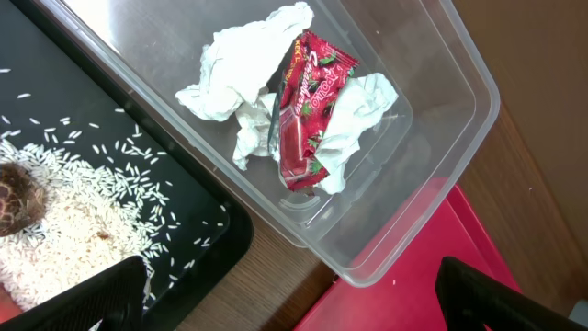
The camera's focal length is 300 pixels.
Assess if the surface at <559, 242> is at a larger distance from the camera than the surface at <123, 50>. Yes
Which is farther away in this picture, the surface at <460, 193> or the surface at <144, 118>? surface at <460, 193>
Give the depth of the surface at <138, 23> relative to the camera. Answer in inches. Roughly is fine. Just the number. 9
